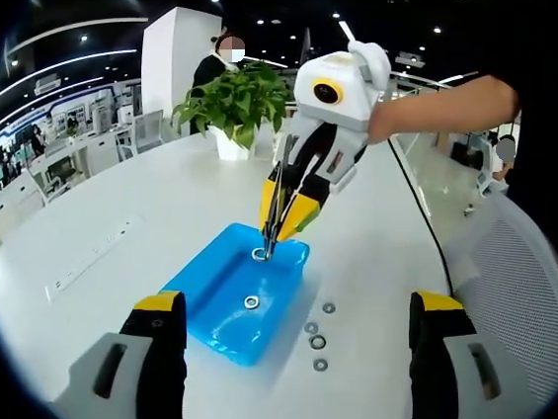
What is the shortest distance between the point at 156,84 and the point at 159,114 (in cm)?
105.0

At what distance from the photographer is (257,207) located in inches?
17.44

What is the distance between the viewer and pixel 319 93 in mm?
157

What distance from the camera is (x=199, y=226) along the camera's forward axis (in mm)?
382

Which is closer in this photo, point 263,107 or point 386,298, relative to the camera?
point 386,298

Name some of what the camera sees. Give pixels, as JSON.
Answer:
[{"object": "washer", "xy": [262, 255]}]

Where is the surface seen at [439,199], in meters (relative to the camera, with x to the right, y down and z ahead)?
(2.030, -0.113, 2.072)

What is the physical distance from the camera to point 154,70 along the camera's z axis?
2.333 m

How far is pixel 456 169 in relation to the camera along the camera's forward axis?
122.24 inches

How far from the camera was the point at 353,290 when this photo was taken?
0.843ft

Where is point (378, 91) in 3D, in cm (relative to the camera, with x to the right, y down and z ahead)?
(9.1, -11.0, 15.6)

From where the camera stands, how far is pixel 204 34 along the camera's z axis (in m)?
2.356

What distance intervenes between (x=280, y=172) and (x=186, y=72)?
333.9 centimetres

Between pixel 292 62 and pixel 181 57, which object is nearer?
pixel 181 57

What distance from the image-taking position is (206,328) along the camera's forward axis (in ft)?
0.676

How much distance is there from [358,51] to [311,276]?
279mm

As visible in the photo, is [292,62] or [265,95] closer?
[265,95]

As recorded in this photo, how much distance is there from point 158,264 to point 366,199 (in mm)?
460
